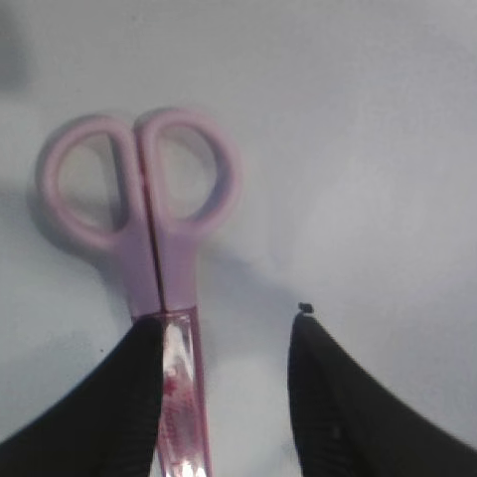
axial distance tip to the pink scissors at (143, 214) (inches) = 1
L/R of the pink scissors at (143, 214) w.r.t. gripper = left
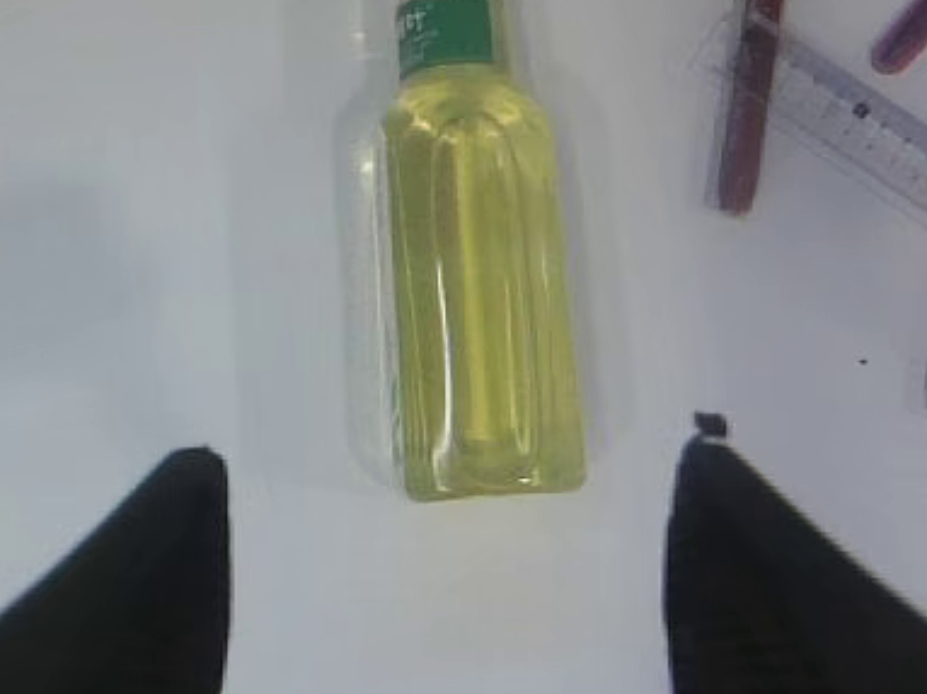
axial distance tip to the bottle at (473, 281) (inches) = 10
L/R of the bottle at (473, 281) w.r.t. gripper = right
